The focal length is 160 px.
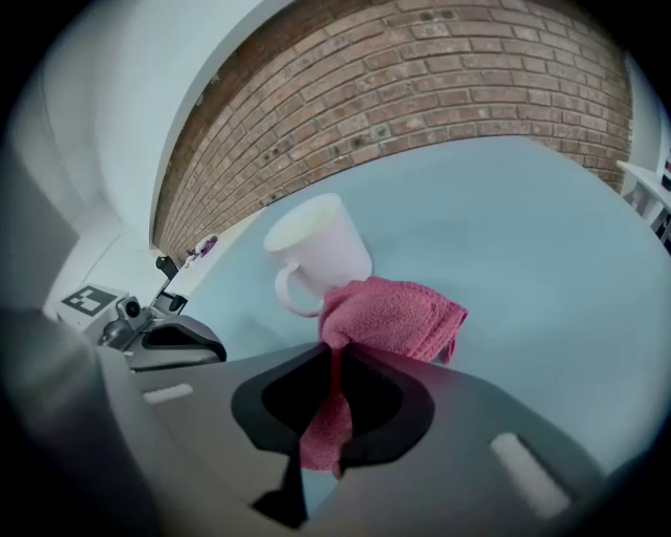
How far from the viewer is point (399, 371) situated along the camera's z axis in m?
0.065

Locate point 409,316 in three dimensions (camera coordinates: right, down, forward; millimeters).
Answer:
(44, 31, 95)

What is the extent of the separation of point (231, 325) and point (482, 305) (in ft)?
1.088

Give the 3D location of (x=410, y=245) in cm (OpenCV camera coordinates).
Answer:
(8.6, -2.8, 18.3)

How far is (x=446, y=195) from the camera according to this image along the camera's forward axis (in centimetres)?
21.0

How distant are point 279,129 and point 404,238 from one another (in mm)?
565

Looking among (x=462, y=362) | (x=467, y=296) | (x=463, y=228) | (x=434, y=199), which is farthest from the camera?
(x=434, y=199)

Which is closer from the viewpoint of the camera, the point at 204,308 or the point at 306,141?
the point at 204,308

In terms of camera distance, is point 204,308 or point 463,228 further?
point 204,308

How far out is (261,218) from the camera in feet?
1.861

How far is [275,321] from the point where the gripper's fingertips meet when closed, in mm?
117

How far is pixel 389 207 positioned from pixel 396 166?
0.196m

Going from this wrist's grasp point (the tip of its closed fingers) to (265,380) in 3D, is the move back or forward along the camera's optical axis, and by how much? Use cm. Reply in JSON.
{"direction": "back", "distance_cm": 5.2}

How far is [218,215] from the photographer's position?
0.818 metres

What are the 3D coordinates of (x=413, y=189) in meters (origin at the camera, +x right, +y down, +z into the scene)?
(0.135, -0.146, 0.259)

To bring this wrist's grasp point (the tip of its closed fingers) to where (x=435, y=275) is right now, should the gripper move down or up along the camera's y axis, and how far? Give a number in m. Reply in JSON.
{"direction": "up", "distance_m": 0.046}

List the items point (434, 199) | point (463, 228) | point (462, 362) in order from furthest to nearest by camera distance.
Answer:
point (434, 199) > point (463, 228) > point (462, 362)

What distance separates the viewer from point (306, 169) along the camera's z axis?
52.0 cm

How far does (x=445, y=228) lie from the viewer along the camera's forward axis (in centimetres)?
17.3

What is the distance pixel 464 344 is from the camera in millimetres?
94

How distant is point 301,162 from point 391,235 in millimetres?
495

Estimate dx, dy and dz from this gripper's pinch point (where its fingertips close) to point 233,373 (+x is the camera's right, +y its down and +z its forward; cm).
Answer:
(-3.8, -0.8, -5.4)

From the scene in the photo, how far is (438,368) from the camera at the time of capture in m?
0.064

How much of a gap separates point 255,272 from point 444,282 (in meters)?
0.323

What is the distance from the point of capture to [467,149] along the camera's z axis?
27.6 cm

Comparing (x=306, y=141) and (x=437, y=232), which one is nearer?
(x=437, y=232)

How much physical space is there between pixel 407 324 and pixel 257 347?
0.594 feet
